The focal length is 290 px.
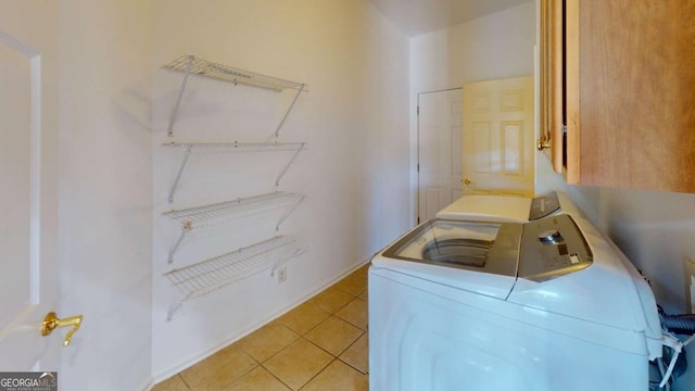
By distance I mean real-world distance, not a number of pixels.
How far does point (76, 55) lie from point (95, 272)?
0.88m

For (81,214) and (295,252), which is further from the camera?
(295,252)

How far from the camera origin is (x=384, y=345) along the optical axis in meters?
1.05

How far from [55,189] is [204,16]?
4.61 ft

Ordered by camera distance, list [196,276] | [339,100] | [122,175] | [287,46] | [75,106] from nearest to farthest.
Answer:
[75,106]
[122,175]
[196,276]
[287,46]
[339,100]

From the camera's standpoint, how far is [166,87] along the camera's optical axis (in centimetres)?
155

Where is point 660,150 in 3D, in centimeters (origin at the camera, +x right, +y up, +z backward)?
(53, 8, -48)

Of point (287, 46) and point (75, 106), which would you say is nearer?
point (75, 106)

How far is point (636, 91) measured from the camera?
1.66ft

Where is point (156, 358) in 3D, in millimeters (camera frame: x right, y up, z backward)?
(-1040, -892, -1571)

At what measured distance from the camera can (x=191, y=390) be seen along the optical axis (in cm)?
154

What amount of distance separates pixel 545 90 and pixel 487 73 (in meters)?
2.79

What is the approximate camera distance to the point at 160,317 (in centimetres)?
157

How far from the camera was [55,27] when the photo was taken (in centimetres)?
73

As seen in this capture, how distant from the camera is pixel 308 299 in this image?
253cm

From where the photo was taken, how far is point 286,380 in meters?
1.62

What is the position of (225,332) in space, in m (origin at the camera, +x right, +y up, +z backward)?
(-0.80, -0.90, -1.89)

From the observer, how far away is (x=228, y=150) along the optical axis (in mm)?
1862

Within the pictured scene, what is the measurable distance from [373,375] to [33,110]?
4.16 feet

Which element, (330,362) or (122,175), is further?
(330,362)

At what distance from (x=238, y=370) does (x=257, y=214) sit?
3.21 feet

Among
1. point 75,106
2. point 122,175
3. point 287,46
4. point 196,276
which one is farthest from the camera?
point 287,46

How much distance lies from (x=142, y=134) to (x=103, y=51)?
1.23 ft
